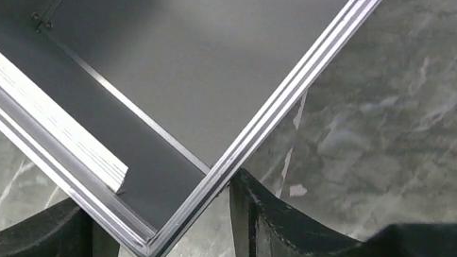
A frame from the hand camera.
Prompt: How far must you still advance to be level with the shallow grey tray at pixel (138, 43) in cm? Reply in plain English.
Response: About 9.5 cm along the axis.

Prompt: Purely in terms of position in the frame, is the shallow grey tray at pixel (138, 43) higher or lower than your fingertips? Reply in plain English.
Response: In the frame, the shallow grey tray at pixel (138, 43) appears higher than the fingertips.

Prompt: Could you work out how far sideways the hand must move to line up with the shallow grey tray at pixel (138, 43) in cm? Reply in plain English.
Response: Probably 2.9 cm left.

